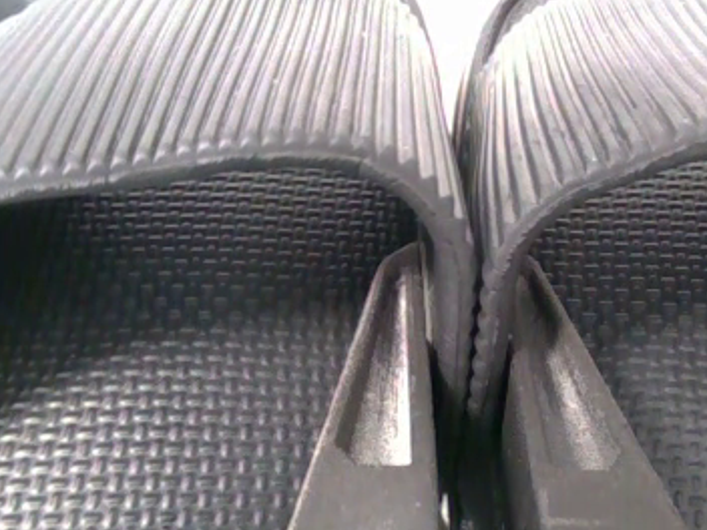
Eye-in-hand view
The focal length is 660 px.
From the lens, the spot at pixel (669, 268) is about 4.5 inches away.
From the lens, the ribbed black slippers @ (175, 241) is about 4.6 inches away.
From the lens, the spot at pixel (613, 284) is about 4.4 inches away.
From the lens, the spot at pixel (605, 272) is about 4.4 inches away.
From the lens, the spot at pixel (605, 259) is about 4.4 inches away.
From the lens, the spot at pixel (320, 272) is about 4.7 inches away.
